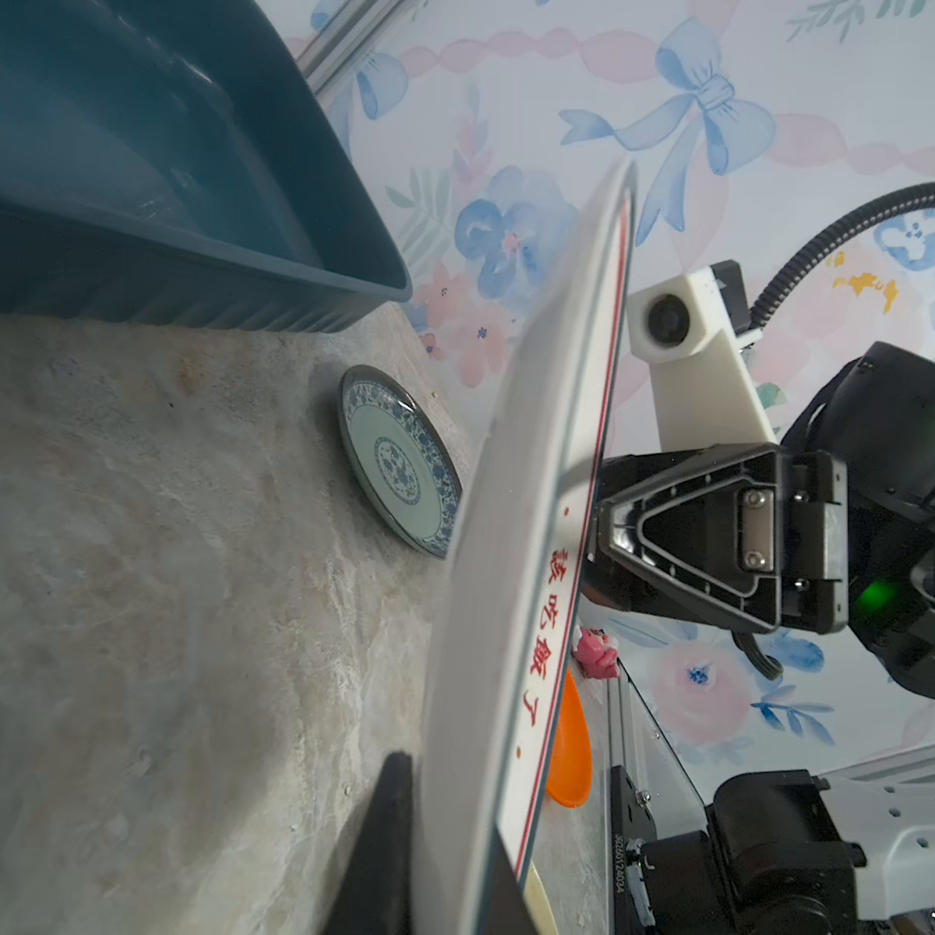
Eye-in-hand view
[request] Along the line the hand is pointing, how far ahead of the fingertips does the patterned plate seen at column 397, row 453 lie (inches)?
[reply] 12.1 in.
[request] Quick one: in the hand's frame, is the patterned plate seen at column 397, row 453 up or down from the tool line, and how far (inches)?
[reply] Down: 3.2 in.
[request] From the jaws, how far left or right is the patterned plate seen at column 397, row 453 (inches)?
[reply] Left: 1.2 in.
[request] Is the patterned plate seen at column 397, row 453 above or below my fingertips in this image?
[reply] Above.
